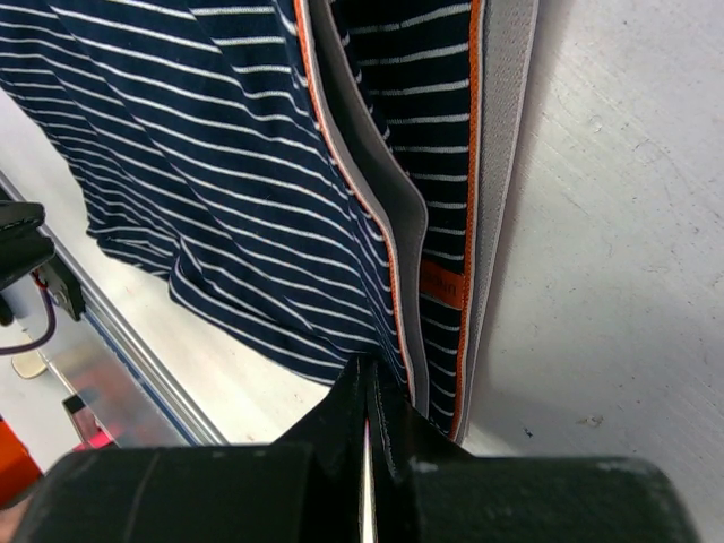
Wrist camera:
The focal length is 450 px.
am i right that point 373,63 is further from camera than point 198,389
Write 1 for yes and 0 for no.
0
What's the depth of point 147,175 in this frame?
7.3 inches
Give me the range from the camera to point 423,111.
3.6 inches
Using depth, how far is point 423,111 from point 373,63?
0.6 inches
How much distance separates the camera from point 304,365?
6.7 inches
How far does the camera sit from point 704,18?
2.4 inches
